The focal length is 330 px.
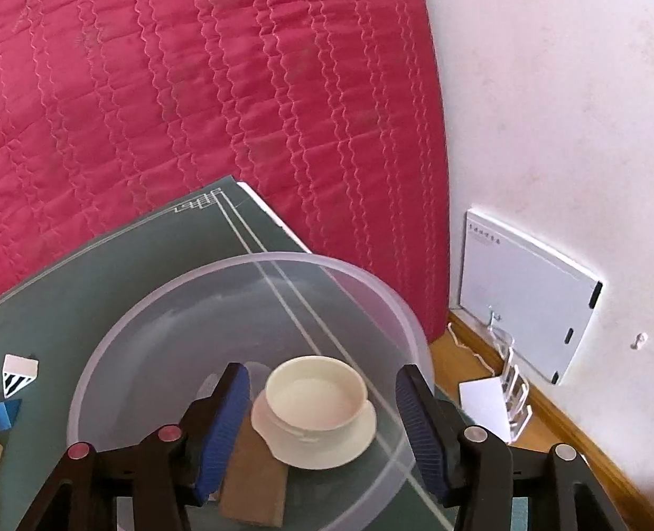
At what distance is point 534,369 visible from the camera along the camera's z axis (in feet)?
2.316

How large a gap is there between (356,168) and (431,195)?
0.774 feet

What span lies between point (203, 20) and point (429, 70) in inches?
19.30

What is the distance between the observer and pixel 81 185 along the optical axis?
1.437ft

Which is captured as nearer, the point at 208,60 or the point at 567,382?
the point at 208,60

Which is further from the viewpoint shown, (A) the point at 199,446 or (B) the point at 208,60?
(B) the point at 208,60

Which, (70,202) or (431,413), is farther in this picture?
(70,202)

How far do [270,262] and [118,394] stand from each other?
0.156 meters

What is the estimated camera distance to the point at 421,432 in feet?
0.269

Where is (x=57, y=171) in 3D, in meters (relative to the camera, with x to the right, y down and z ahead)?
(-0.463, -0.173, 0.405)

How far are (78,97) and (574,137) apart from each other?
0.860m

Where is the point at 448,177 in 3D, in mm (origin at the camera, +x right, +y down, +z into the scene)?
(314, -230, 784)

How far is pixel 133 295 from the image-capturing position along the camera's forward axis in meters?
0.309

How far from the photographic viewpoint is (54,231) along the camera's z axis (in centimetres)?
43.8

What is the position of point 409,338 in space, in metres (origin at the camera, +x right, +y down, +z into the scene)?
(0.044, 0.039, 0.169)

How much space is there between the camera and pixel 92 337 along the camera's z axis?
0.261m

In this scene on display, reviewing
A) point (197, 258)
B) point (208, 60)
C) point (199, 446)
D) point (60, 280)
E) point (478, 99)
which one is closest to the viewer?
point (199, 446)

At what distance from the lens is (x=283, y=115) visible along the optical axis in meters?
0.550

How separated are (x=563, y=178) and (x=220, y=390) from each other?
0.670 m

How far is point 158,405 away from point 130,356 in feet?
0.157

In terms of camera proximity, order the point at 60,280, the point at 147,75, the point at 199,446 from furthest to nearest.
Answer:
1. the point at 147,75
2. the point at 60,280
3. the point at 199,446

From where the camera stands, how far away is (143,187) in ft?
1.628

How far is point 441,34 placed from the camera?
0.579 metres
